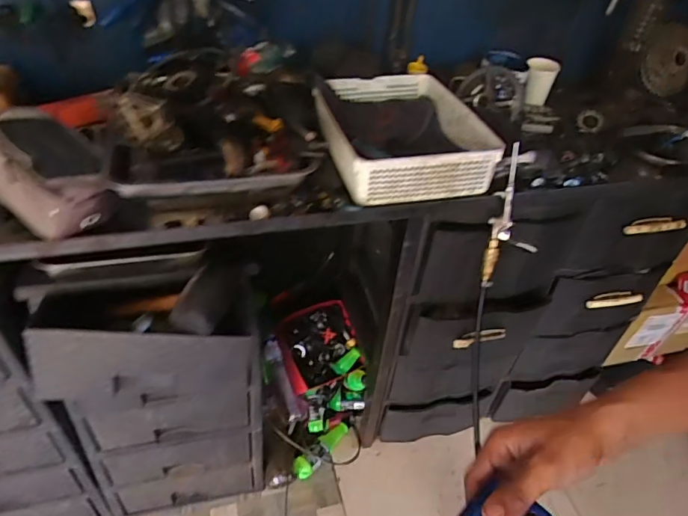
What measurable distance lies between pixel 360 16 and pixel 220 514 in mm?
1206

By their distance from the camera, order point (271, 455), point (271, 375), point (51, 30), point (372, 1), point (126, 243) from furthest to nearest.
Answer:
point (271, 375) > point (271, 455) > point (372, 1) > point (51, 30) > point (126, 243)

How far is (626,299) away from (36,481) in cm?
133.6

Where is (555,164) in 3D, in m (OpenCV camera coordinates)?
(0.357, -0.157, 0.816)

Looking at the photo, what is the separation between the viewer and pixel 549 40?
108.0 centimetres

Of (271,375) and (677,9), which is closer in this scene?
(677,9)

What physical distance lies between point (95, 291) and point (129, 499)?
0.666 m

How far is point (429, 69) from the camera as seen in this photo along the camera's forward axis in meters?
1.010

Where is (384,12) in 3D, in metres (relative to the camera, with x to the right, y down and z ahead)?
(0.081, -0.496, 0.974)

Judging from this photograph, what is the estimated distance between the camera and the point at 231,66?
84.2 centimetres

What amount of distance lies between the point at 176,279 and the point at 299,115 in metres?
0.377

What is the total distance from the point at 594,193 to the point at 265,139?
58.6 cm

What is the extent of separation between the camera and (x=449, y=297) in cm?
95.9

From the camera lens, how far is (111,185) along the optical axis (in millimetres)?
614

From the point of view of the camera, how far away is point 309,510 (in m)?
1.235

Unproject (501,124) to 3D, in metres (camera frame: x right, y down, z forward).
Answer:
(0.294, -0.250, 0.903)

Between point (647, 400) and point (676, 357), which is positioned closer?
point (647, 400)

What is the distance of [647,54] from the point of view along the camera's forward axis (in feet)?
3.562

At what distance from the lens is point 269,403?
1.363 meters

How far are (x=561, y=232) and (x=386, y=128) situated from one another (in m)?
0.377

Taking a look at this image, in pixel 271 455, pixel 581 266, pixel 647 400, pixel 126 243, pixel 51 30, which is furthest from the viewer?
pixel 271 455

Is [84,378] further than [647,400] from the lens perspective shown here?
Yes

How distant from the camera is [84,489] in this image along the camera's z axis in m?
1.065
